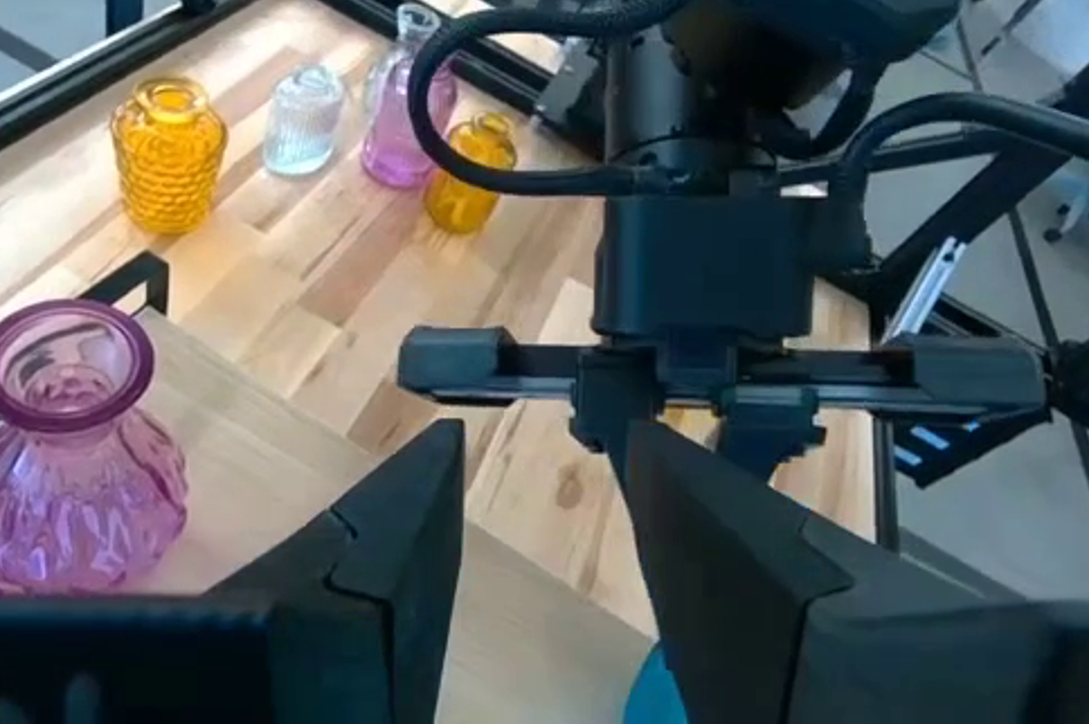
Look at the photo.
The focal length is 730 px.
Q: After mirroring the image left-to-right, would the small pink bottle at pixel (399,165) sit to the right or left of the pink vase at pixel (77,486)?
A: Left
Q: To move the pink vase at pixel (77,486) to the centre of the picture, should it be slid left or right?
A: Right
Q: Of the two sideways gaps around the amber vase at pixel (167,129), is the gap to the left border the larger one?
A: No
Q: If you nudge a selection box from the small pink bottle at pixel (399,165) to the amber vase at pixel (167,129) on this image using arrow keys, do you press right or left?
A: Left
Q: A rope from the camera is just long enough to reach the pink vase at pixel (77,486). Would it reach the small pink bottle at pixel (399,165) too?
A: No
